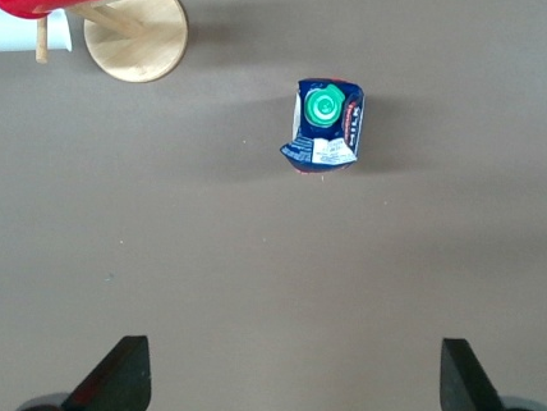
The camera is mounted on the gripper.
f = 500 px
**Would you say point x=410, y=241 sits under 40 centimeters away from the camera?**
nope

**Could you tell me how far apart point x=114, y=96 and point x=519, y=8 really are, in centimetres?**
about 50.8 centimeters

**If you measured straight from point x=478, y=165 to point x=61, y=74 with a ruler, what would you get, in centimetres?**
about 52.9 centimeters

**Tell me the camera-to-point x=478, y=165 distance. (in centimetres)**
about 59.1 centimeters

